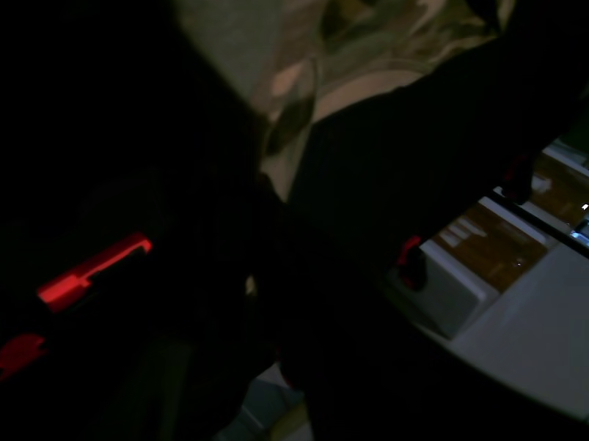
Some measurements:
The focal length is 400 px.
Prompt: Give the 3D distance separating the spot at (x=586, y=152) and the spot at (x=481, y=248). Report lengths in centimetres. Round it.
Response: About 112 centimetres apart.

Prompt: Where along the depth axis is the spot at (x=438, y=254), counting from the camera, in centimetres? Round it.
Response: I'd say 183 centimetres.

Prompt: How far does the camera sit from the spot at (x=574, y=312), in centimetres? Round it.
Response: It's about 194 centimetres away.

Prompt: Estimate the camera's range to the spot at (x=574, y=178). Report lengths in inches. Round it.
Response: Roughly 77 inches.

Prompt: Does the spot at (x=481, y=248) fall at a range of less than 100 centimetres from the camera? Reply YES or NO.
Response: NO

